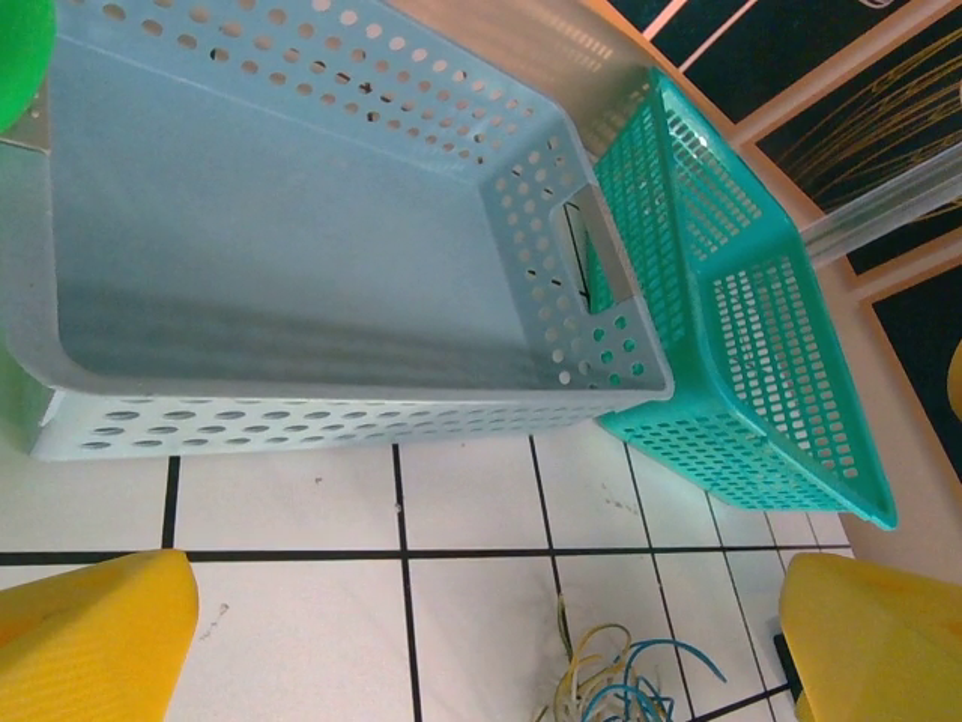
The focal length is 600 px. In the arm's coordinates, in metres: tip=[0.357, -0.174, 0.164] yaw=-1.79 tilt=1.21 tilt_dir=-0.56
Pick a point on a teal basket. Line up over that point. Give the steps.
Teal basket: pixel (762, 427)
Going straight down, the gripper lands at: (160, 678)
Offset right in the picture ≈ 0.246 m
Offset up in the picture ≈ 0.137 m
Picture right, in the arm's axes = (cos(yaw), sin(yaw)) = (cos(-1.79), sin(-1.79)) = (-0.217, -0.976)
Picture up, in the arm's axes = (-sin(yaw), cos(yaw)) = (0.976, -0.217)
Move = offset right × picture right + offset up × picture up = 0.246 × (-0.217, -0.976) + 0.137 × (0.976, -0.217) = (0.080, -0.270) m
Goal = tip + move = (0.357, -0.174) + (0.080, -0.270) = (0.437, -0.444) m
Length of the move = √(0.080² + (-0.270)²) = 0.282 m
Lined up before the move (within 0.02 m)? 0.282 ≥ 0.02, so no
